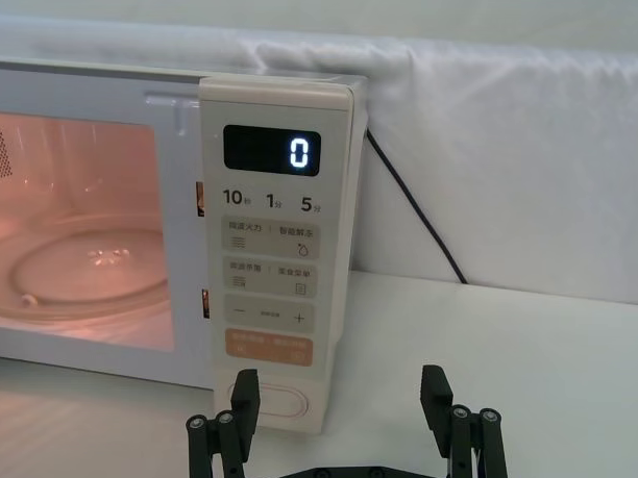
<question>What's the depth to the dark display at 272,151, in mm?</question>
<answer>Approximately 225 mm.</answer>
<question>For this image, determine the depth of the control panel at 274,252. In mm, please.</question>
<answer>Approximately 249 mm.</answer>
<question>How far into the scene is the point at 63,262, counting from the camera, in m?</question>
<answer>Approximately 0.436 m.</answer>
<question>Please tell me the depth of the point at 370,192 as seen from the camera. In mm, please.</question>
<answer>Approximately 543 mm.</answer>
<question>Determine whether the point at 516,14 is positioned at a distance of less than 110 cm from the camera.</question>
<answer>Yes.</answer>
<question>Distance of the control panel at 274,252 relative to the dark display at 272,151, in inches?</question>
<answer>Approximately 2.4 in.</answer>
